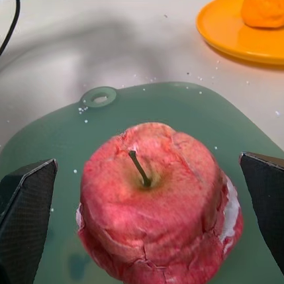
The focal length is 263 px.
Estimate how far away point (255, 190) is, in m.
0.091
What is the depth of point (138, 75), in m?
0.292
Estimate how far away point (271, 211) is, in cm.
8.0
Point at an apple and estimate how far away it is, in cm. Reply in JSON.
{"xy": [156, 203], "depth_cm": 9.3}
